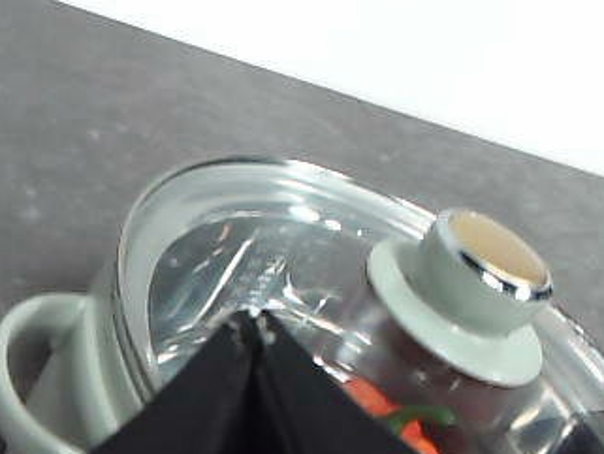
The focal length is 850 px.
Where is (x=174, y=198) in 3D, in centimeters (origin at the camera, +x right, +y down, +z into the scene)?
(-5.1, -1.1, 34.0)

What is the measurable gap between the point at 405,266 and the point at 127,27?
575 mm

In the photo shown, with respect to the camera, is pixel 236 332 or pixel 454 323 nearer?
pixel 236 332

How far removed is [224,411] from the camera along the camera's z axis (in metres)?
0.099

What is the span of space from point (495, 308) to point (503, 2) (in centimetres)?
73.0

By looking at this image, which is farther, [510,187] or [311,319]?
[510,187]

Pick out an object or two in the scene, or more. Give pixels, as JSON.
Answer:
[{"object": "pumpkin", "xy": [388, 407]}]

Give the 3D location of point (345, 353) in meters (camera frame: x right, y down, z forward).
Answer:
(0.017, 0.050, 0.344)

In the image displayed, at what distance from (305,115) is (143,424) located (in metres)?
0.760

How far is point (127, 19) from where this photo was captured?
825mm

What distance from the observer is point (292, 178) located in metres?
0.395

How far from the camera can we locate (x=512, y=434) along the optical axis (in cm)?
38.7

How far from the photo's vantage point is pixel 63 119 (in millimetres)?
615

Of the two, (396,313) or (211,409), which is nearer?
(211,409)

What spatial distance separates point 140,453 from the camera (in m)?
0.088

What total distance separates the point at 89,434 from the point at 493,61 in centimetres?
83.6

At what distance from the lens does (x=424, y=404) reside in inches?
12.85

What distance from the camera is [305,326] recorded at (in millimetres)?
406
